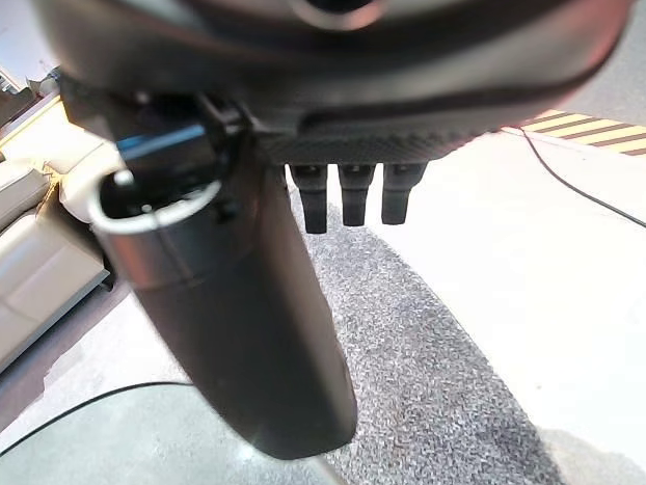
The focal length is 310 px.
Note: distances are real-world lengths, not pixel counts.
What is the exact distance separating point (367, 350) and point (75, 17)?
1.660 feet

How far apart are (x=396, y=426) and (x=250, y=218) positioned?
43.8 centimetres

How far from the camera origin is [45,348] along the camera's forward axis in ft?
3.34

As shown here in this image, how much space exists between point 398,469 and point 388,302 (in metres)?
0.24

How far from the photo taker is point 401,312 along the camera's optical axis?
503mm

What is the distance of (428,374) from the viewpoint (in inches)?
16.58

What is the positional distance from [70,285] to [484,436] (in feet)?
4.03

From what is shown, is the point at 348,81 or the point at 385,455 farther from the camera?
the point at 385,455

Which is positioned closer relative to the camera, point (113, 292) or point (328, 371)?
point (328, 371)

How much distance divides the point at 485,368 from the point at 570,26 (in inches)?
16.90

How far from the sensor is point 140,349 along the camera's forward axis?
0.82 metres

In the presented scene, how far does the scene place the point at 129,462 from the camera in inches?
5.72

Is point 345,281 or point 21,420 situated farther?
point 21,420

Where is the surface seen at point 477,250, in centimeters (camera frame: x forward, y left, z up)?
(50.0, -24.8, -1.4)

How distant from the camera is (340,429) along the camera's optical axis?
0.271ft

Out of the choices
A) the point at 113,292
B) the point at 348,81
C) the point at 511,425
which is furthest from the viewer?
the point at 113,292

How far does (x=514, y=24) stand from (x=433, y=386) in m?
0.44

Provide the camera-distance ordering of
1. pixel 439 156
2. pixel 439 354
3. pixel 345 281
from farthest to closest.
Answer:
1. pixel 345 281
2. pixel 439 354
3. pixel 439 156

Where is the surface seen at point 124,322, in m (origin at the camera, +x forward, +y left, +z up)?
(0.932, 0.596, -0.240)

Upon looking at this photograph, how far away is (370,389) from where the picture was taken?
44.9cm

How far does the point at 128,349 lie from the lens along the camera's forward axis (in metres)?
0.84

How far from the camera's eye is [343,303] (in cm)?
58.1

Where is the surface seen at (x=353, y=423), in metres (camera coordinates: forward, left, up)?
(0.090, -0.009, -0.053)
